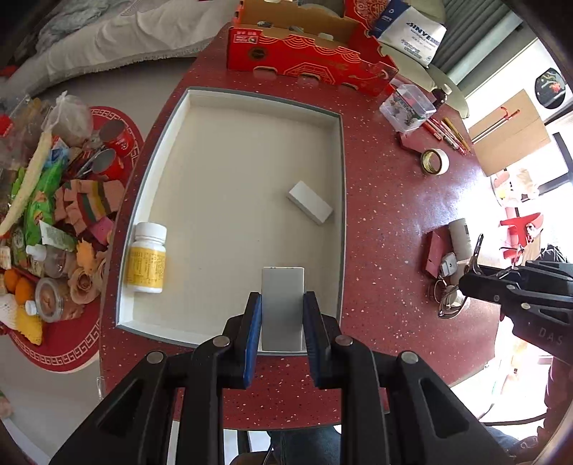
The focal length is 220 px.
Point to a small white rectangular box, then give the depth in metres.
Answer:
[309, 202], 0.236 metres

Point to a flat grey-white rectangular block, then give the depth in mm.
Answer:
(282,307), 117 mm

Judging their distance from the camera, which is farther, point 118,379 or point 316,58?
point 316,58

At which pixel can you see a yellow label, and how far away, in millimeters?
[147,259], 165 millimeters

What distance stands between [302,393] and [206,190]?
0.814 feet

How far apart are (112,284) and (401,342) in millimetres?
359

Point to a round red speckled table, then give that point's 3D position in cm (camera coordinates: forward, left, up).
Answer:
(386, 221), at (27.3, -14.3, 3.1)

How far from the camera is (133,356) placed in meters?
0.17

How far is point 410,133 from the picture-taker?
0.34 meters

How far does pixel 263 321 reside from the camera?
0.12 meters

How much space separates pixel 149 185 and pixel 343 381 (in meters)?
0.23

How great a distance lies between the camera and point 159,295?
0.628 ft

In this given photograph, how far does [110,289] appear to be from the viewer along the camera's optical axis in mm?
181

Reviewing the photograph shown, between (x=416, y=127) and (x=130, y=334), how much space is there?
53.4 centimetres

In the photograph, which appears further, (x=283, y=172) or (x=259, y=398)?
(x=283, y=172)

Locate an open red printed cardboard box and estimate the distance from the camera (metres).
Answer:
(308, 59), 0.258 metres

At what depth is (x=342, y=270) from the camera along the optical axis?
0.20 m

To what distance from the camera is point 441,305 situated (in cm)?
16.3

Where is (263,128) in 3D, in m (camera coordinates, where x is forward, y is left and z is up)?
(0.255, 0.022, 0.148)

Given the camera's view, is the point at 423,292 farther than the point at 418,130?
No

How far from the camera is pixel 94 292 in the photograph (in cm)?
30.4

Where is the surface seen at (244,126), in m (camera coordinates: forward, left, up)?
(0.250, 0.046, 0.151)
